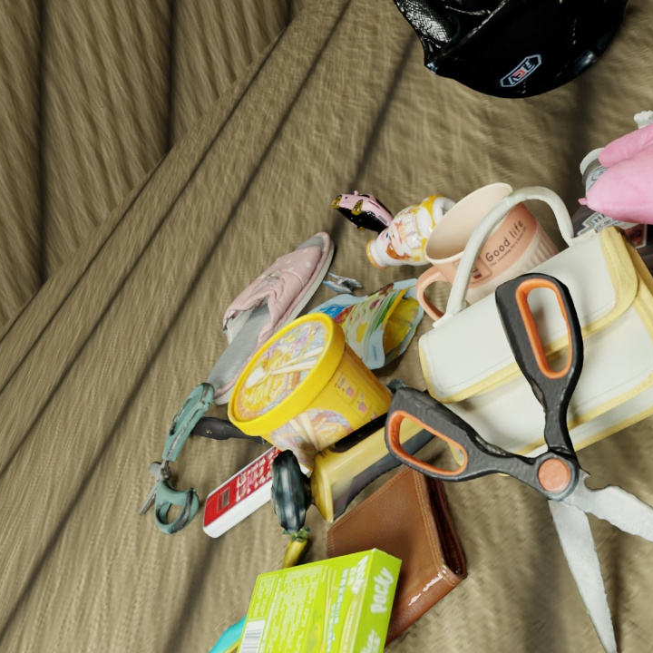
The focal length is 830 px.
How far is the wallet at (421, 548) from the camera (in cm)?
58.7
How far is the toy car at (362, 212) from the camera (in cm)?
102.9
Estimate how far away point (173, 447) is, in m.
0.903
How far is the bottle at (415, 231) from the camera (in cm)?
87.3
